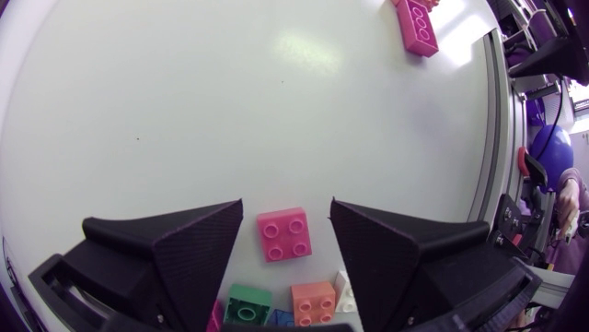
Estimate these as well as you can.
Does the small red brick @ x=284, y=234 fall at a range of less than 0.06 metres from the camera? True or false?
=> False.
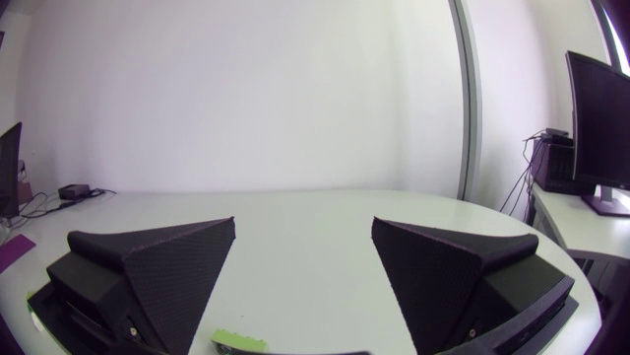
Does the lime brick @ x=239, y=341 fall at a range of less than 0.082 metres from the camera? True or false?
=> False.
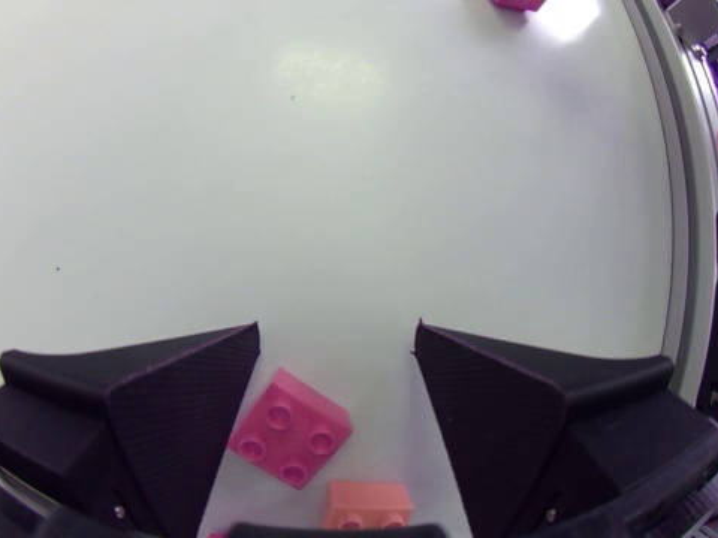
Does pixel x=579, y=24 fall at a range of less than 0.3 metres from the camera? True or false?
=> True.
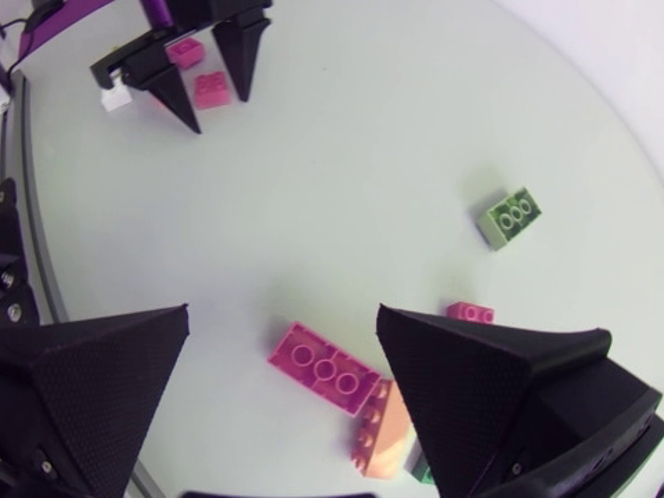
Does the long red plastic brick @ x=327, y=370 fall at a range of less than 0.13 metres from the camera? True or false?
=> False.
